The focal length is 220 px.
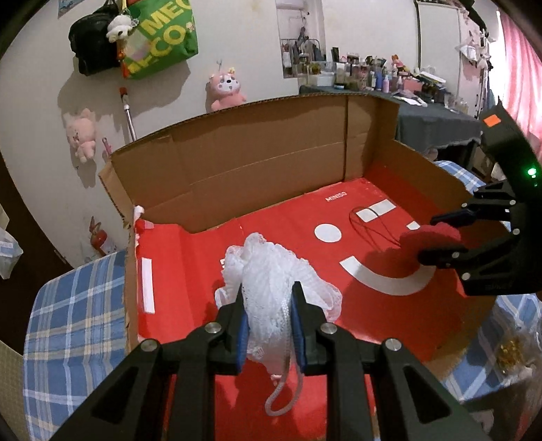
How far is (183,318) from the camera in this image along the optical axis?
0.155m

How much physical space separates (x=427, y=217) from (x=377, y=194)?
0.084m

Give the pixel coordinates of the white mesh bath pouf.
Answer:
(269, 281)

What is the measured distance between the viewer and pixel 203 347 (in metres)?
0.060

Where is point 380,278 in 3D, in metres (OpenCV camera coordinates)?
(0.110, 0.056, 0.189)

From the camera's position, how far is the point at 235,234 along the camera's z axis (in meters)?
0.254

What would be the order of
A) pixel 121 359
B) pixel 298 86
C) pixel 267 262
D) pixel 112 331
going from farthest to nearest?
pixel 298 86, pixel 112 331, pixel 121 359, pixel 267 262

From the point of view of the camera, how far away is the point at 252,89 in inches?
38.32

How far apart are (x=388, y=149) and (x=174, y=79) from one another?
3.256 feet

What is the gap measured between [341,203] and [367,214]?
0.129ft

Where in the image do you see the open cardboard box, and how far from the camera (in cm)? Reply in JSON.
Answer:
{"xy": [255, 166], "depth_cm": 24.1}

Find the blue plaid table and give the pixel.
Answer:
(70, 323)

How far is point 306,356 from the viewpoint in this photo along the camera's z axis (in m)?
0.060

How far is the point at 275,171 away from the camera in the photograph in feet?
0.845

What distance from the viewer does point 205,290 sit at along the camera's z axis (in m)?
0.197

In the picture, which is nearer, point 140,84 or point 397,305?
point 397,305

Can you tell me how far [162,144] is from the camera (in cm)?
18.1

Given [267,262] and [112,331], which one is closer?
[267,262]

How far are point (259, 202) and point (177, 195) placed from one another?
10.5 cm

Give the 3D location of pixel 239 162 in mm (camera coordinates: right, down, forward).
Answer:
(-34, -65, 231)
